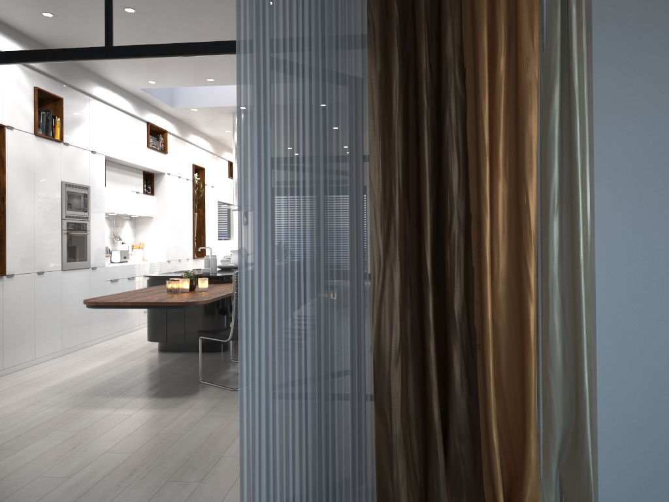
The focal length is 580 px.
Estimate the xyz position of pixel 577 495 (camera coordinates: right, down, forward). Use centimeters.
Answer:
(87, 93, 208)

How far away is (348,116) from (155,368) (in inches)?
172

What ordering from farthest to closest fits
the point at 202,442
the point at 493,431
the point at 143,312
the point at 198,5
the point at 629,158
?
the point at 143,312 → the point at 202,442 → the point at 198,5 → the point at 629,158 → the point at 493,431

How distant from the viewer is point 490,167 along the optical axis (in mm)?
2156

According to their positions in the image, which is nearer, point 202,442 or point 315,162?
point 315,162

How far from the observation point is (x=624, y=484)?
7.16ft

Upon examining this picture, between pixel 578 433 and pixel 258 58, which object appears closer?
pixel 578 433

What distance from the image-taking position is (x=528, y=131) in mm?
2112

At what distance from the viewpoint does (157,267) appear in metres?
9.08

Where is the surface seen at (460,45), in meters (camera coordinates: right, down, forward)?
(0.47, -0.72, 2.18)

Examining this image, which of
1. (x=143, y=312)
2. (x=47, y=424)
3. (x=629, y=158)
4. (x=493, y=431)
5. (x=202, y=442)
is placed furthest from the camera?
(x=143, y=312)

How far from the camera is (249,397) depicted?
2.28 metres

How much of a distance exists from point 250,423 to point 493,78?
1.62 metres

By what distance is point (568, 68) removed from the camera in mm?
2154

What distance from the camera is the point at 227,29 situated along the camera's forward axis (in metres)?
2.59

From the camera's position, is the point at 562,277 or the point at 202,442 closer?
the point at 562,277

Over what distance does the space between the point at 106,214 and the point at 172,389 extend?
445cm

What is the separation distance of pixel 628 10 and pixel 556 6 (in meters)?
0.29

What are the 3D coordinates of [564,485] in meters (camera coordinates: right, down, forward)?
(0.85, 0.92, 2.14)

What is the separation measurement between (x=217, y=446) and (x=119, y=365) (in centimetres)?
283

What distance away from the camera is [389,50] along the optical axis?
2.13 metres

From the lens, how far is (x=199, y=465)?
3254 millimetres

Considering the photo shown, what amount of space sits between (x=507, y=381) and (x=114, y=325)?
6.62 m
